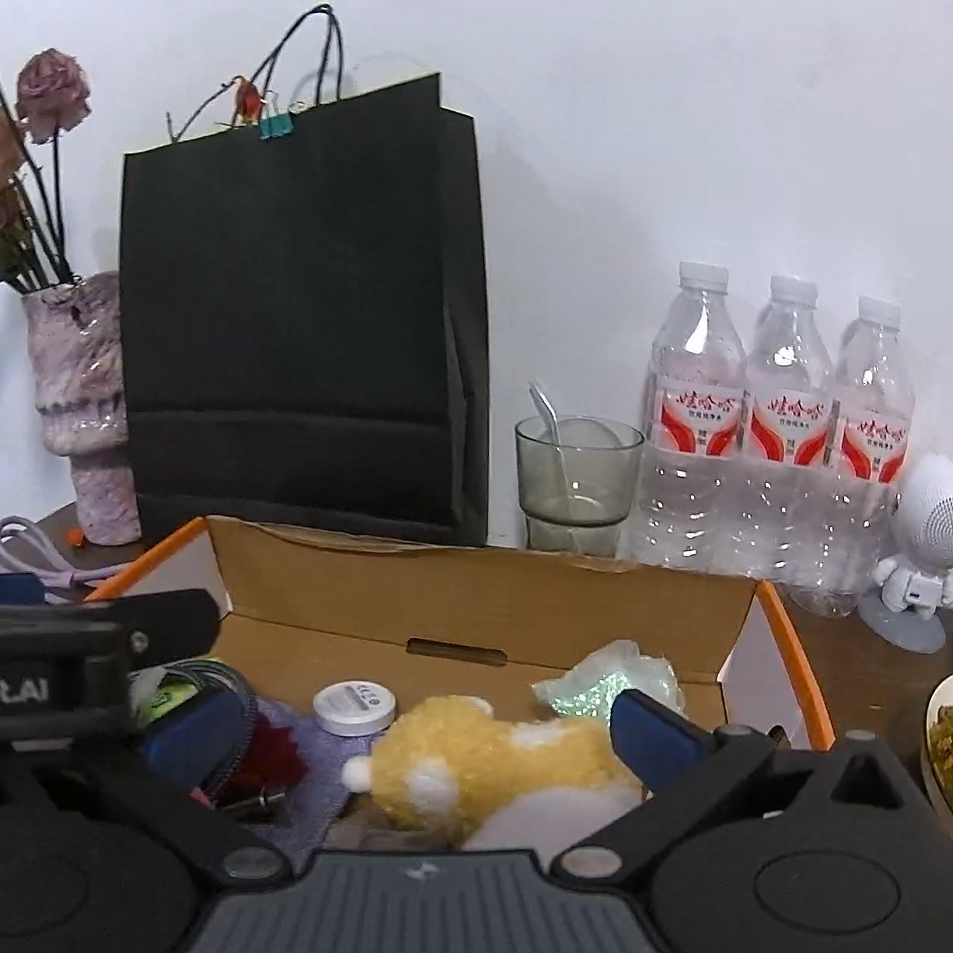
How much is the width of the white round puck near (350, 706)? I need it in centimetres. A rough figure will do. 4cm.
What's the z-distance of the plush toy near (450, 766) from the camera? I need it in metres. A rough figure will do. 0.19m.
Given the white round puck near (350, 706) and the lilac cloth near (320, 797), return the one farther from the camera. The white round puck.
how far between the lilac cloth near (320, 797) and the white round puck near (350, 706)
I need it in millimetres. 60mm.
